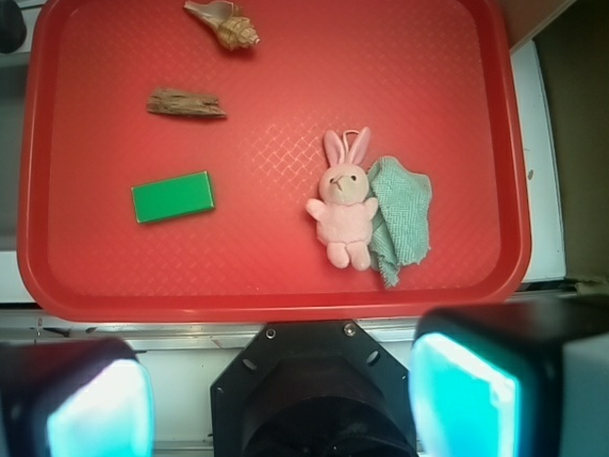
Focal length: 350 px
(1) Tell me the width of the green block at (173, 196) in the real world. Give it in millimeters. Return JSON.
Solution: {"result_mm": 30}
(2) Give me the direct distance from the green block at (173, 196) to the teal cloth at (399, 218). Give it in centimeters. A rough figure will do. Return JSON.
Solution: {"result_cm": 17}
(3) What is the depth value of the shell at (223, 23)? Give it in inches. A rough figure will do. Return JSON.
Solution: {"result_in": 11}
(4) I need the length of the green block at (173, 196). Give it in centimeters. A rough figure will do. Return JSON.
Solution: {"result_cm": 6}
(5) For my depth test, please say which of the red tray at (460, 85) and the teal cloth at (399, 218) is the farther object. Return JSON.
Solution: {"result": "red tray"}
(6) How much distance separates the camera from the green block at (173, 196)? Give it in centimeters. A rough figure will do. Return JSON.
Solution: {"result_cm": 27}
